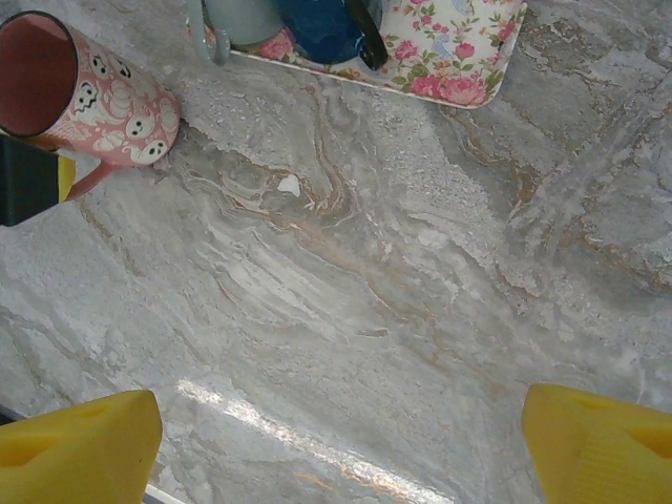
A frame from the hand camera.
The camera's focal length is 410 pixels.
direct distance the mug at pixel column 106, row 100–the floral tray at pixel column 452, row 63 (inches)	10.9
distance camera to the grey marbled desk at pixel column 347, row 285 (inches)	13.8
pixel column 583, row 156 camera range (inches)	12.9
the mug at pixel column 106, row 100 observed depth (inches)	11.6
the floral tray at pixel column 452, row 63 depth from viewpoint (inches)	13.8
